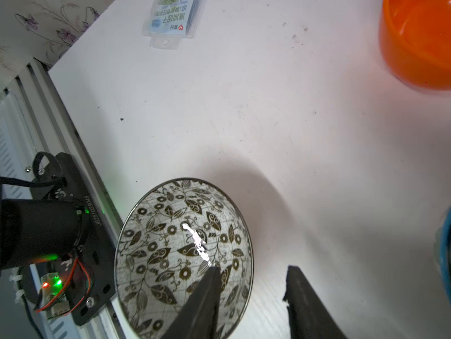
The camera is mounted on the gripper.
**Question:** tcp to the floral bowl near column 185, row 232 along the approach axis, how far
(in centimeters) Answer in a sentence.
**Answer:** Only counting the approach direction, the floral bowl near column 185, row 232 is forward of the fingertip plane by 7.8 centimeters.

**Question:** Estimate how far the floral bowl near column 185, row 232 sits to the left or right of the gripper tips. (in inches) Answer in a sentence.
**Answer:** The lateral move that lines the hand up with the floral bowl near column 185, row 232 is 2.6 inches left.

